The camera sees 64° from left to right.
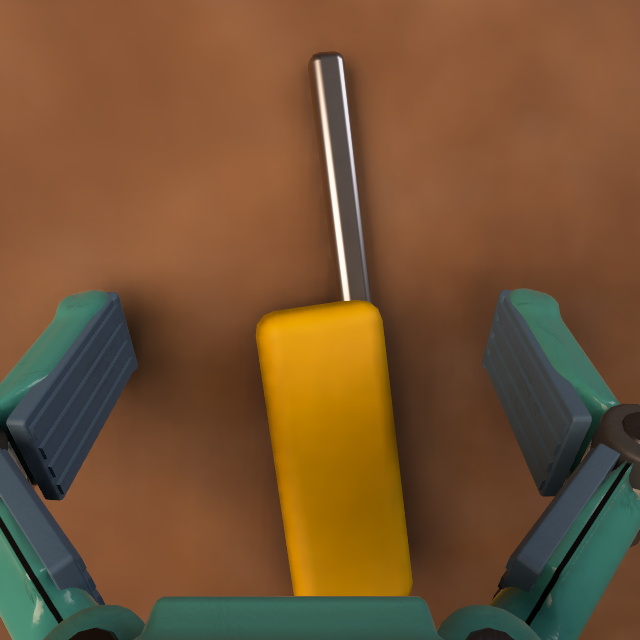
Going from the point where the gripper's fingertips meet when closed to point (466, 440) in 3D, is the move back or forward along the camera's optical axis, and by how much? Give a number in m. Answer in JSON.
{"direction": "forward", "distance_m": 0.029}

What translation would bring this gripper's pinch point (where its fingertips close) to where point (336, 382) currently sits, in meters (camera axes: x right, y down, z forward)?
(0.008, 0.015, 0.000)

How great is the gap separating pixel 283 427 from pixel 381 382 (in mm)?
29

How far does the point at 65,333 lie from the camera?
0.369ft

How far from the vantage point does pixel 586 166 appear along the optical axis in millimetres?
164

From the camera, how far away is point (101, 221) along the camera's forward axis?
138 millimetres

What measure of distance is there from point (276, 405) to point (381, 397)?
0.03 meters

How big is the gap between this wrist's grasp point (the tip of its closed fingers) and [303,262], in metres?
0.02

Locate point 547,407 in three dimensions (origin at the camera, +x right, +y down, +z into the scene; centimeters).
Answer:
(4.5, 1.7, 10.2)

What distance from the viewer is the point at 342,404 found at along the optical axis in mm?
137

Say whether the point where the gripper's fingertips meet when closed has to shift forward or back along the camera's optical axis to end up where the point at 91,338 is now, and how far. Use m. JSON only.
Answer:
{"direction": "back", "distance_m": 0.021}

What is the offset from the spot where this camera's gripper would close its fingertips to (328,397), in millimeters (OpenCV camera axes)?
(6, 19, 0)

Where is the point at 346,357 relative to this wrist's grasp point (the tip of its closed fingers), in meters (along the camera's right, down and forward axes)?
(0.010, 0.008, 0.000)

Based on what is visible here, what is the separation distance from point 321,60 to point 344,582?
14.3cm

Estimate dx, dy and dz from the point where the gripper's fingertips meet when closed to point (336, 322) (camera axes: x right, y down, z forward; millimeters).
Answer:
(8, -1, -1)

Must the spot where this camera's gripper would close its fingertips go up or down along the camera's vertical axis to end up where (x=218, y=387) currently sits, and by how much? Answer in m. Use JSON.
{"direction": "down", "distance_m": 0.018}

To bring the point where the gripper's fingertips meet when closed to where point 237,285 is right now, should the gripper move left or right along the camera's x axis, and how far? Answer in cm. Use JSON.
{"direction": "left", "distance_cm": 2.0}

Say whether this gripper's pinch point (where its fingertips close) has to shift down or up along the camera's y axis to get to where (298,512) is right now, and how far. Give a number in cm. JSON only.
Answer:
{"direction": "down", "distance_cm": 5.1}

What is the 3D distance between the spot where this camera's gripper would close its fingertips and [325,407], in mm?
22

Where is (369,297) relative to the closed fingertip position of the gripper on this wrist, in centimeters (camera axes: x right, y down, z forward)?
(1.8, -0.8, 1.0)
